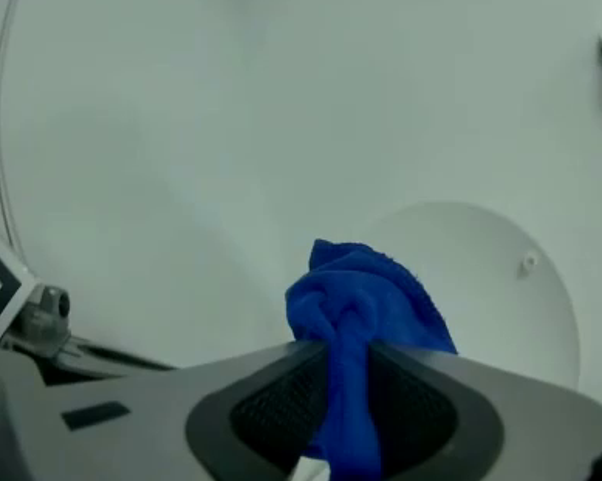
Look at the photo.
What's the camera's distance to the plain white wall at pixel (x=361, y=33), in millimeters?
493 millimeters or so.

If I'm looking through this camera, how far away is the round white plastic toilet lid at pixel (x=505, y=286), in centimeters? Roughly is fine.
I'd say 21 centimeters.

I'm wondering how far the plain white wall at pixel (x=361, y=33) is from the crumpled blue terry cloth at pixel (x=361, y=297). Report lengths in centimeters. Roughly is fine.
The distance is about 73 centimeters.

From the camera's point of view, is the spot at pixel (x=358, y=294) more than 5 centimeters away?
Yes

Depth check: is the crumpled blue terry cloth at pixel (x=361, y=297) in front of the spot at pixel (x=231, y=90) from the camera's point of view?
Yes

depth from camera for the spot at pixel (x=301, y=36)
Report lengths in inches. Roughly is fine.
The camera is 24 inches from the spot at pixel (x=301, y=36).

